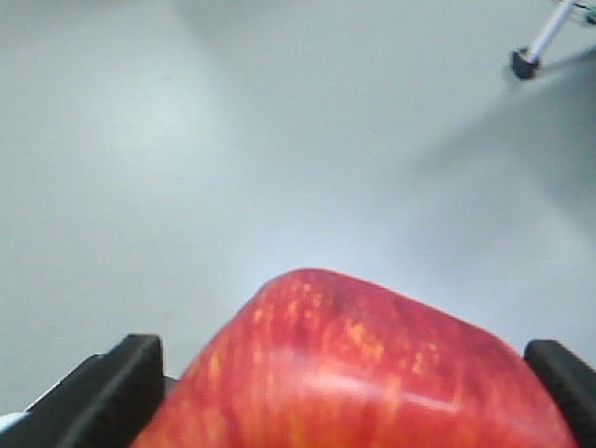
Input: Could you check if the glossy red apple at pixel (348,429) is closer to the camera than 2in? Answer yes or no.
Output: No.
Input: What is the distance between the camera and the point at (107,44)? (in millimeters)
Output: The depth is 1478mm.
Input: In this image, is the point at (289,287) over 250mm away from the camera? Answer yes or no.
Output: No.
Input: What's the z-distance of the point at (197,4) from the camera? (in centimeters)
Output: 151.1cm or so.
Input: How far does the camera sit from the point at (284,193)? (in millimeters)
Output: About 1278mm.
